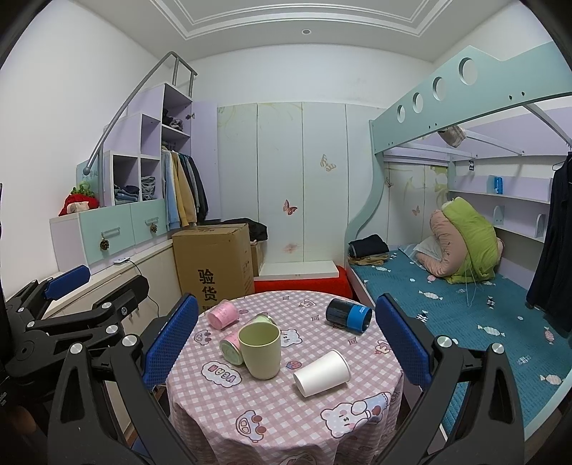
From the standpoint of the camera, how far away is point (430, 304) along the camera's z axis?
100.9 centimetres

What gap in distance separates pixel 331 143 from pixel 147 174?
1.529 m

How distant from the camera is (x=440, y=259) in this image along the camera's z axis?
133.9cm

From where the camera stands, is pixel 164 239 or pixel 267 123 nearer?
pixel 164 239

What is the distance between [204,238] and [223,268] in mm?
217

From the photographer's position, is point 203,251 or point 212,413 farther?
point 203,251

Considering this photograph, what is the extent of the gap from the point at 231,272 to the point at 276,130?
1.288m

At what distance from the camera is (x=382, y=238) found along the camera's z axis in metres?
1.951

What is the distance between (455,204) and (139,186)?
87.64 inches

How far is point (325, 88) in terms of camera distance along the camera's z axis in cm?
172.6

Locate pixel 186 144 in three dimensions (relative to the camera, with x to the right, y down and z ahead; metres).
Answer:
(-0.908, -0.809, 1.766)

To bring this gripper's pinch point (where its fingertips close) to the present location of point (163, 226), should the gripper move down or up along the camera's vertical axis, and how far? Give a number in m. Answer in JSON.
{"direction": "up", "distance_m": 0.076}

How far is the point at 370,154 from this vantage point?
1.820m

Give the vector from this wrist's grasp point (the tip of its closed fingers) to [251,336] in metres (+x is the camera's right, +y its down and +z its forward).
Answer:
(-0.068, 0.169, 0.274)

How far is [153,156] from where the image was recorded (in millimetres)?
1233

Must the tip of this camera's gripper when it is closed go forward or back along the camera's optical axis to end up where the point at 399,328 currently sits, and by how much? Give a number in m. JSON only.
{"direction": "back", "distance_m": 0.041}

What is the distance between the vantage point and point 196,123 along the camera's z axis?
173.2cm

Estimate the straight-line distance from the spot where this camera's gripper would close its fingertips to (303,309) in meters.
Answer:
0.557

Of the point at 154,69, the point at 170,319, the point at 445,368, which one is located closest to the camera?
the point at 445,368

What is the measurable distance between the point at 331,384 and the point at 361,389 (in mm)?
67

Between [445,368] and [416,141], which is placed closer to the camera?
[445,368]

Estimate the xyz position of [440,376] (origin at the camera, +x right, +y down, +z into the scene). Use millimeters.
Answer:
(54, 50, 50)

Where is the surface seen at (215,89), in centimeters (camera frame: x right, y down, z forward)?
(-68.0, -139.4, 174.9)

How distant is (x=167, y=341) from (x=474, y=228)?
176.8 cm

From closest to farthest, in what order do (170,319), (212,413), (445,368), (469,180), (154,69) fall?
(445,368) < (170,319) < (212,413) < (154,69) < (469,180)

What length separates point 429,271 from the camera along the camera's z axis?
141.4 cm

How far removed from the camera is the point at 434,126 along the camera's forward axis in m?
0.821
